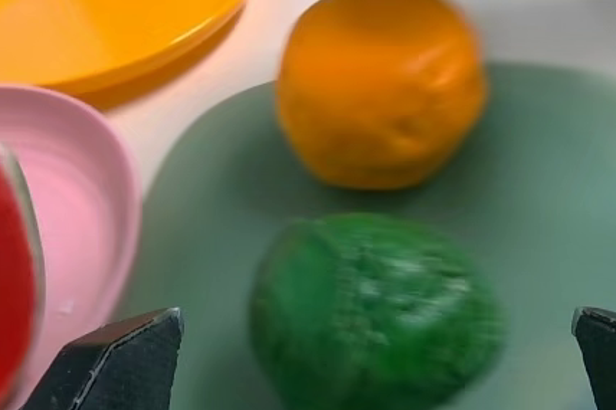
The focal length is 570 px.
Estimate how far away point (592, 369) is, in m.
0.095
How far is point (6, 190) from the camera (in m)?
0.147
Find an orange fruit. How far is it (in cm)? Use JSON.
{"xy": [382, 89], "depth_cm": 16.8}
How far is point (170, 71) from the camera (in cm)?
27.5
